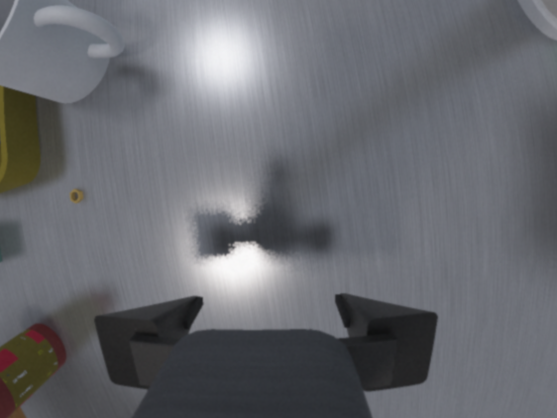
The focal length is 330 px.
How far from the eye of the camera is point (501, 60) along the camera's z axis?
0.206 metres

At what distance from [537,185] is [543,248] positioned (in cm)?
5.8

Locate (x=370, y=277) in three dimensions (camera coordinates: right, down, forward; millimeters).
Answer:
(66, 50, 225)

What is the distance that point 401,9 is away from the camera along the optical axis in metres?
0.202

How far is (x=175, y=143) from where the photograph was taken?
0.214 meters

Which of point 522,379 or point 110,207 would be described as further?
point 522,379

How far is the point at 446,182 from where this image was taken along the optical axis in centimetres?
21.7

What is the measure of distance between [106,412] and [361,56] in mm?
377

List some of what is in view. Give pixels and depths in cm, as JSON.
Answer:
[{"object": "mug", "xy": [31, 43], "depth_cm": 12.4}, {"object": "bottle", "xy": [10, 376], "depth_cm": 16.0}, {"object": "tray", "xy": [12, 142], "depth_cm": 18.0}, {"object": "nut", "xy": [73, 195], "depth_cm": 21.6}]

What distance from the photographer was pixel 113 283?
22.5 centimetres

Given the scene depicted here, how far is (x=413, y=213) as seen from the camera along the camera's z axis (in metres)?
0.220

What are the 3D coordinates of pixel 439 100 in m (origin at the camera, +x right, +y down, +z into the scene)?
(0.118, -0.079, 0.210)

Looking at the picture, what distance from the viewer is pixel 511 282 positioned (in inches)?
8.93

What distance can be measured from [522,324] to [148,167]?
1.138 feet

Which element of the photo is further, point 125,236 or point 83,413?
point 83,413

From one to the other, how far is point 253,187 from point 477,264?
185mm

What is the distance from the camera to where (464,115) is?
0.212 m
